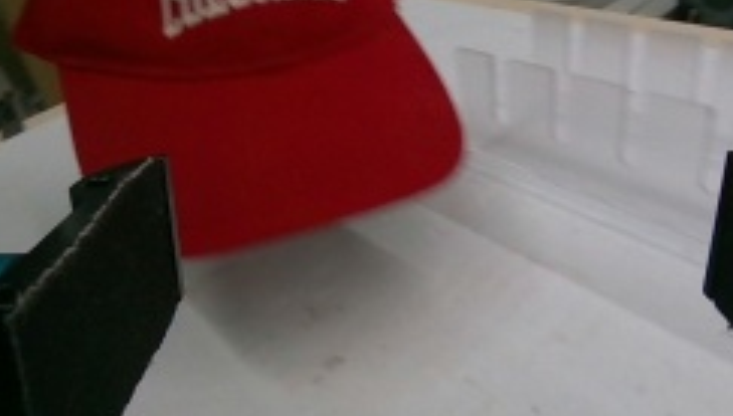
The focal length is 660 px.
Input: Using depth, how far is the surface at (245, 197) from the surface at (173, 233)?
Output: 0.133 m or so.
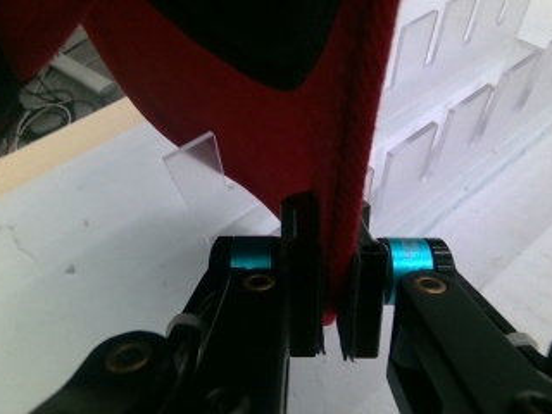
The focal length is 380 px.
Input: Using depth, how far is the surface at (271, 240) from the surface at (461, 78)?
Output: 0.257 m or so.
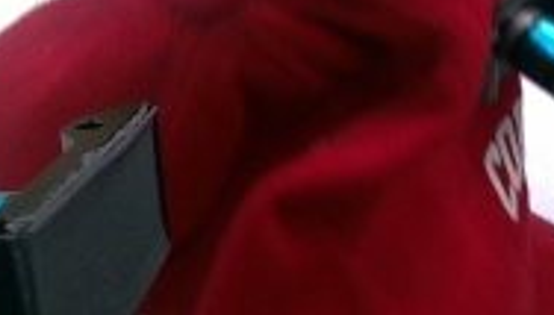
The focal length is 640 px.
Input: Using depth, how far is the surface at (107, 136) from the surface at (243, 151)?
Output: 0.055 m or so.
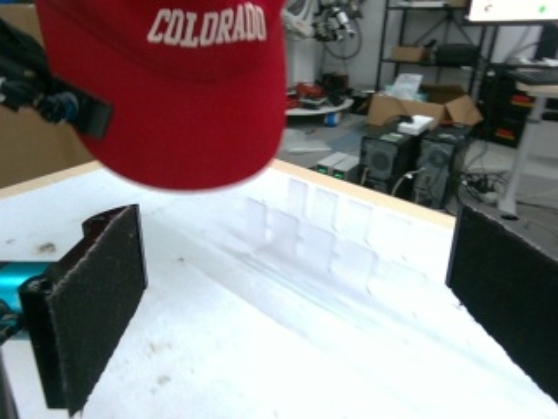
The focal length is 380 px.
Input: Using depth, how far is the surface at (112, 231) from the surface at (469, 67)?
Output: 3.081 m or so.
